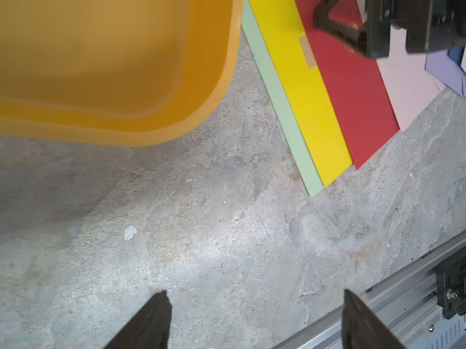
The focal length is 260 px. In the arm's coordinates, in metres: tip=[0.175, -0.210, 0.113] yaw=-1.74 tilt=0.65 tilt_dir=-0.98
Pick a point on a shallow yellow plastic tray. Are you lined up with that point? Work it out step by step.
Shallow yellow plastic tray: at (66, 18)
Where the gripper would land, going straight down: (187, 223)
Gap right in the picture: about -0.067 m
Gap up in the picture: about 0.120 m
Picture right, in the arm's axes = (cos(yaw), sin(yaw)) = (cos(-1.74), sin(-1.74)) = (-0.168, -0.986)
Picture up, in the arm's axes = (-sin(yaw), cos(yaw)) = (0.986, -0.168)
Move = gap right * picture right + gap up * picture up = -0.067 * (-0.168, -0.986) + 0.120 * (0.986, -0.168) = (0.130, 0.046) m
New position = tip + move = (0.175, -0.210) + (0.130, 0.046) = (0.305, -0.164) m
Length of the move = sqrt(0.130^2 + 0.046^2) = 0.138 m
Lined up (within 0.02 m)? 0.138 >= 0.02, so no
